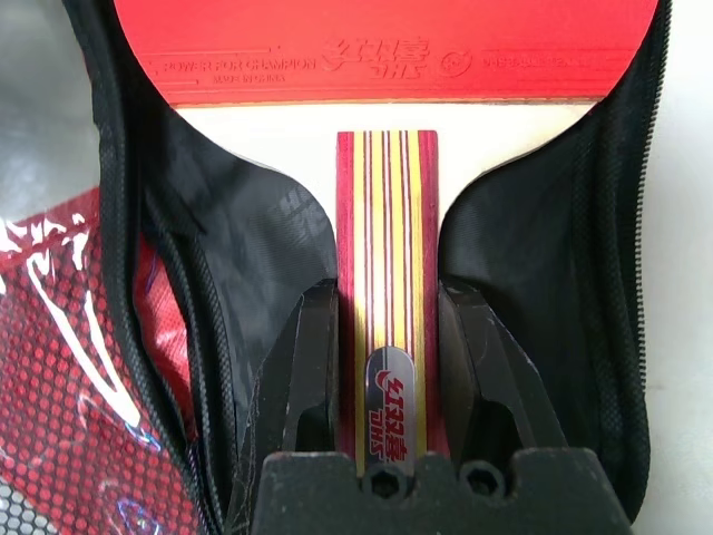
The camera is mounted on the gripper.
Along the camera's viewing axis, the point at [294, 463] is 61 mm out.
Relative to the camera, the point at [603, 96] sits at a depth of 114 mm.
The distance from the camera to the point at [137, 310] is 135 mm.
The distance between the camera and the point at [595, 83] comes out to 114 mm.
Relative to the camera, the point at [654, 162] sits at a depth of 124 mm.
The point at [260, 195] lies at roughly 136 mm from the camera.
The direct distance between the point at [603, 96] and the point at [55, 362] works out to 182 mm.
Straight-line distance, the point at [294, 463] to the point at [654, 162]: 127 mm.
